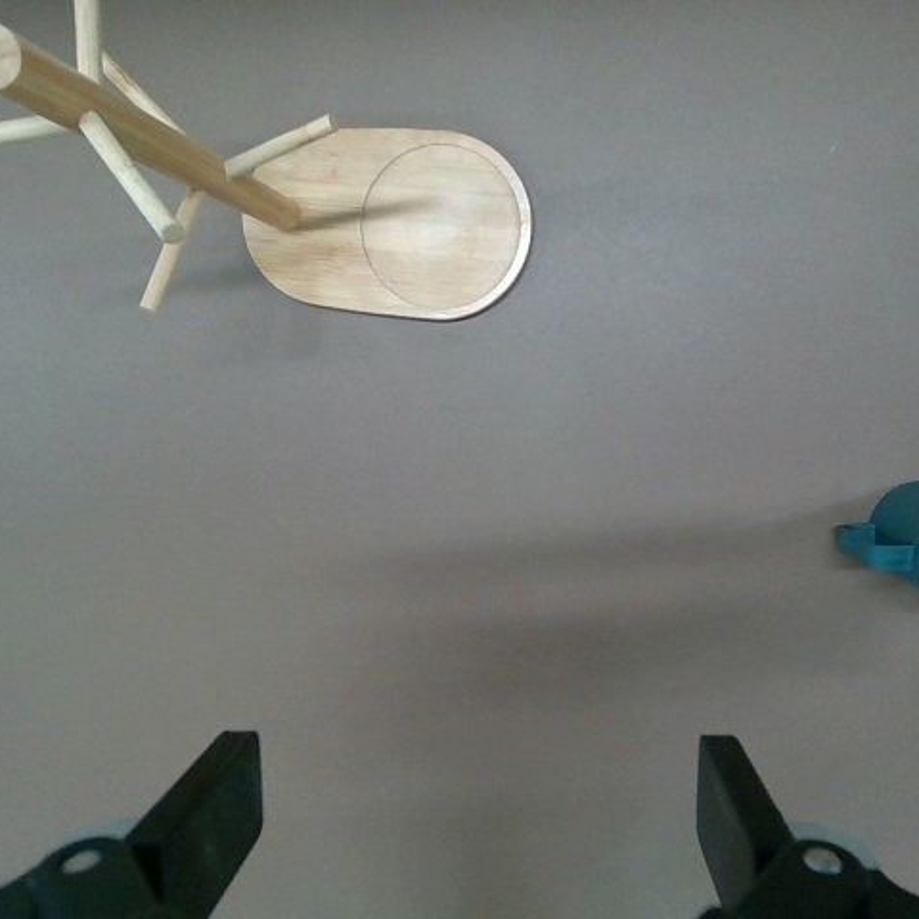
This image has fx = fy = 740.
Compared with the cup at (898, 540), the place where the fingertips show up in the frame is lower.
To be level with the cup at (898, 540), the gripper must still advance 337mm.
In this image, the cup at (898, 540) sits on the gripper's right.
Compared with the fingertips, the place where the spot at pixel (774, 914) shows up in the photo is lower.
